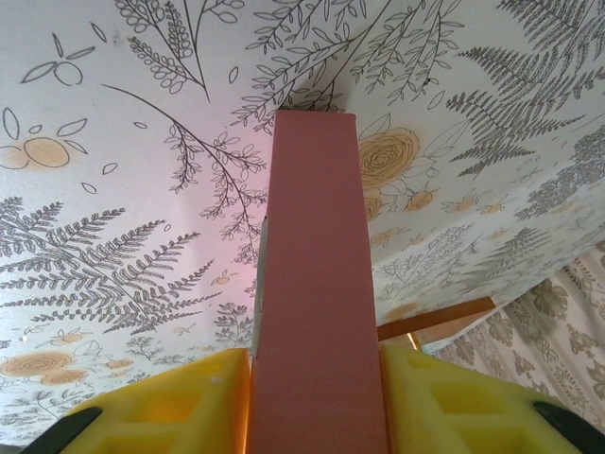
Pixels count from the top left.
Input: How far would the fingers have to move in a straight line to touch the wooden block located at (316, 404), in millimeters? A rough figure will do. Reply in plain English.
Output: Approximately 19 mm.
